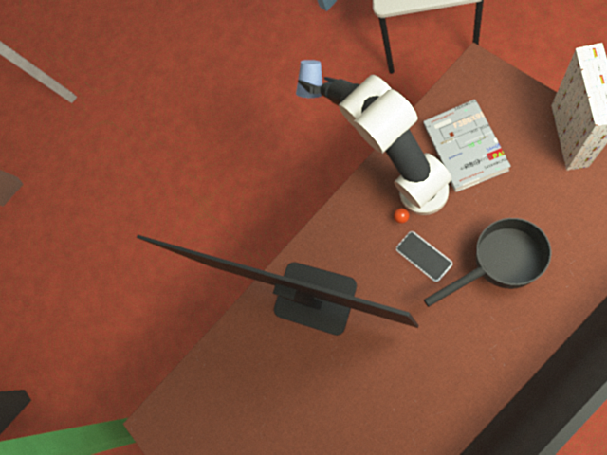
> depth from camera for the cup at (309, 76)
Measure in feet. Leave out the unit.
4.7
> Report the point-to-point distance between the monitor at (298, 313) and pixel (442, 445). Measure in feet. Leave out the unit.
1.7
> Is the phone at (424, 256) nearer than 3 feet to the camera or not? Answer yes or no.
no
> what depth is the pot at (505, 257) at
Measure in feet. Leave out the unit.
4.3
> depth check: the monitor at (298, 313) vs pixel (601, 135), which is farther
monitor at (298, 313)
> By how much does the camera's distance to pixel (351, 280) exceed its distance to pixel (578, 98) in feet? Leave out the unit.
0.8
